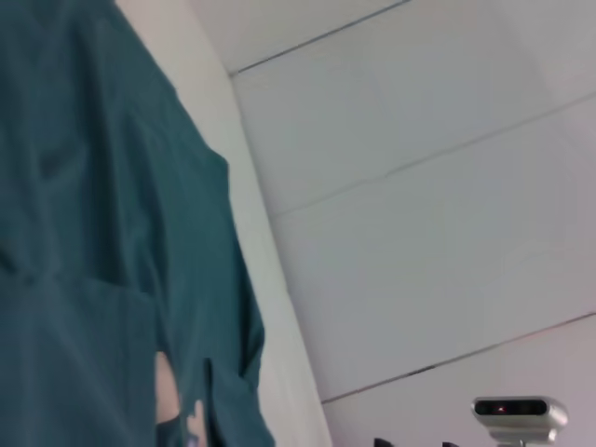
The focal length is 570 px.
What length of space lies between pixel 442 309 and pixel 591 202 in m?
0.319

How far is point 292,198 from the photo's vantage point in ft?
3.799

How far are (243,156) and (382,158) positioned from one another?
0.278 metres

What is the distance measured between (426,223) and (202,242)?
1.854 ft

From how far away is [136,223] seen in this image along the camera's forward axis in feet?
1.506

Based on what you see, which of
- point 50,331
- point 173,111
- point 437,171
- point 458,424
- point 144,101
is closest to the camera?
point 50,331

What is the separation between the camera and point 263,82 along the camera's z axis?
51.05 inches

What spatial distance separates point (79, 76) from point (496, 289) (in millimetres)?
771

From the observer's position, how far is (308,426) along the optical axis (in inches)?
31.72

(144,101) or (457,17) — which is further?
(457,17)

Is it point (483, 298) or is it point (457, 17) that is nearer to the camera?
point (483, 298)

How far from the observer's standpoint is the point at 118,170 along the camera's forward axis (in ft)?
1.529

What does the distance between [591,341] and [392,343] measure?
1.020 feet

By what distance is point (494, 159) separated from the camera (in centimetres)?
107.7

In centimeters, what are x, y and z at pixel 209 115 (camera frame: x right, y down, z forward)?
(-13.6, -18.2, 92.8)

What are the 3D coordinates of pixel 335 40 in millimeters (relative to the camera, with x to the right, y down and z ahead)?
(98, -422, 1287)

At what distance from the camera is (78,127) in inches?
16.53

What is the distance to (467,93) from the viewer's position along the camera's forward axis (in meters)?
1.149

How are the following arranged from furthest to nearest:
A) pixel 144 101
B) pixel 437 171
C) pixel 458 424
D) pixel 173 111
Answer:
pixel 437 171 > pixel 458 424 > pixel 173 111 > pixel 144 101

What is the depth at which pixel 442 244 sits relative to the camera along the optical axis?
40.81 inches

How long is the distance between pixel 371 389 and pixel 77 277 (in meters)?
0.737

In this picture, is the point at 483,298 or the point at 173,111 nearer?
the point at 173,111

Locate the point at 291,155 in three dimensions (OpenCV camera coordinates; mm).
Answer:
(-1, -154, 1201)
